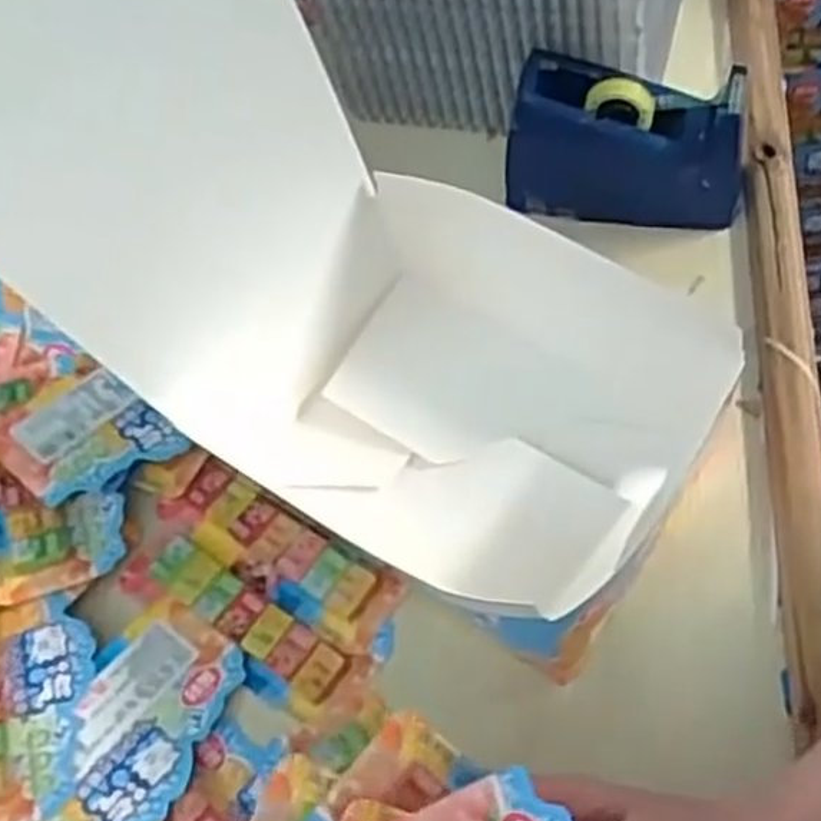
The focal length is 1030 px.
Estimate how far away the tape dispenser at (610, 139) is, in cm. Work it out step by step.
Endpoints: (507, 139), (743, 139)
Physical span ~ 13.7 cm
Span in the image = 743 - 507 = 236 px
Depth = focal length * physical span / span in the image = 1030 * 13.7 / 236 = 59.8 cm
